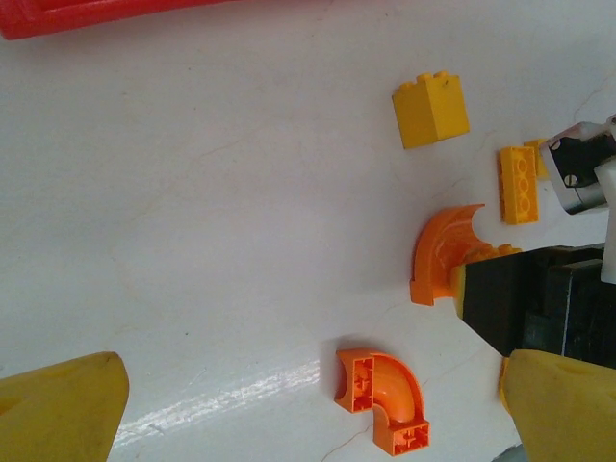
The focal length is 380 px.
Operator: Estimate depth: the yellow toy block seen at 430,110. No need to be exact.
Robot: 24 cm
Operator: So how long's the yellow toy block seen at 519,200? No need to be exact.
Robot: 6 cm
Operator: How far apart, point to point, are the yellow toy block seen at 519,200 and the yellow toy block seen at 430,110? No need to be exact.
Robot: 13 cm
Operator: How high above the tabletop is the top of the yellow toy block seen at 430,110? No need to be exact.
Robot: 3 cm
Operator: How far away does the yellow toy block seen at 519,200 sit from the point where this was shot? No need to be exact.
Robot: 31 cm
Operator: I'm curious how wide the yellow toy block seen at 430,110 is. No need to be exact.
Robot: 4 cm
